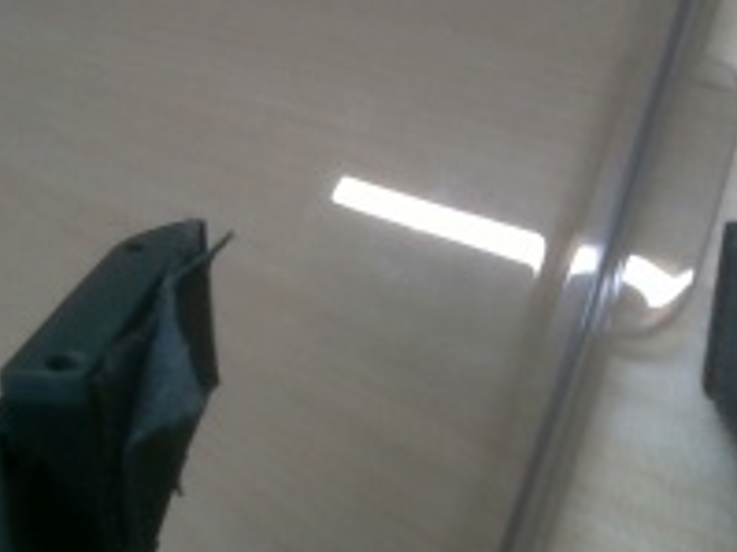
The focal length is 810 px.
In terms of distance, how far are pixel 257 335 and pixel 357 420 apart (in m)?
0.025

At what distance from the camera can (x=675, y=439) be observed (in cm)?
11.0

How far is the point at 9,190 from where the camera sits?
183mm

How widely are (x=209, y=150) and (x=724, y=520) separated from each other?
11.3 cm

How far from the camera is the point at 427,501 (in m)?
0.122

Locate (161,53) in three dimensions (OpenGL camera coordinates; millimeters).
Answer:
(-46, 50, -178)

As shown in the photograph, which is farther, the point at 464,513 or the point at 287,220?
the point at 287,220

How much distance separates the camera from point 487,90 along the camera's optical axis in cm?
14.0

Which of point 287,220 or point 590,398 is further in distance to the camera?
point 287,220

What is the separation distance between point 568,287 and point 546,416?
0.020 meters

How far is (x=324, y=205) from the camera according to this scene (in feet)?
0.481

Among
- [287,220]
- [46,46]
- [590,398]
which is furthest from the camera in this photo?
[46,46]

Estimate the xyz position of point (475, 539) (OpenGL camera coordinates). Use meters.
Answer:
(0.015, -0.037, -0.117)

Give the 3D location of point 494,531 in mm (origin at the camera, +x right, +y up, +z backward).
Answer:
(18, -36, -116)

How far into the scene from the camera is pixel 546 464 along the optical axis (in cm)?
11.6

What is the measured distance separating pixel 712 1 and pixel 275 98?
0.082 metres

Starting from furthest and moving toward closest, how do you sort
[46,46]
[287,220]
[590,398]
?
[46,46] > [287,220] > [590,398]

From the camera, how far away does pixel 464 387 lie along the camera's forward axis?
0.410ft

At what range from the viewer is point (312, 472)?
131 mm

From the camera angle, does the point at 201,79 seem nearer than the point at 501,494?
No

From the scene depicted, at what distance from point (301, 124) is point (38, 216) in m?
0.065

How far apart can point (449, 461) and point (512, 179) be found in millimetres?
46

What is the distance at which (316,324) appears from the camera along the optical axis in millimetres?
139
